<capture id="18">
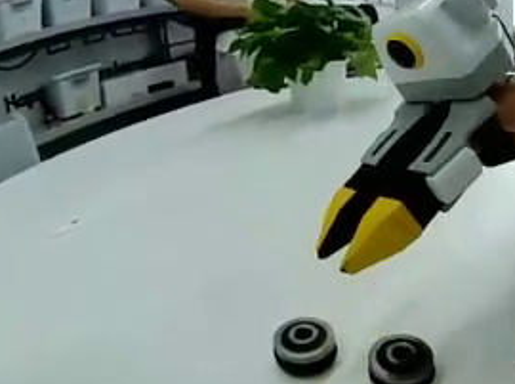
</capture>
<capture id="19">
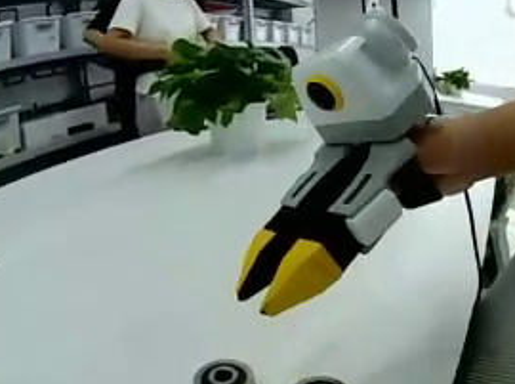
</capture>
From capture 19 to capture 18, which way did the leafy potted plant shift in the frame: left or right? right
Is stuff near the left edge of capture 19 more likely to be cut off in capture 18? no
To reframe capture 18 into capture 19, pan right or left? right
